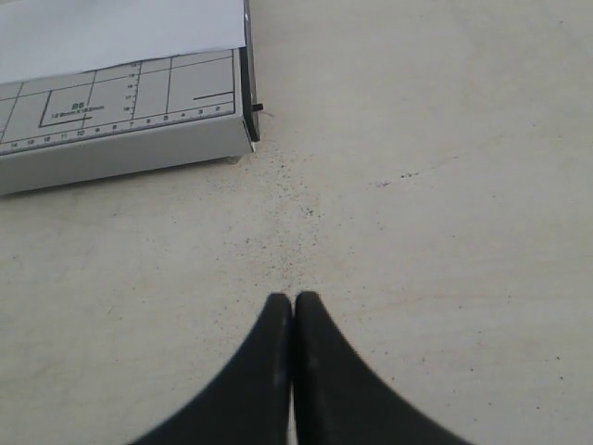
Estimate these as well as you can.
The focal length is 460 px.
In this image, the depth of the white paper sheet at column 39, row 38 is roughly 32 cm.
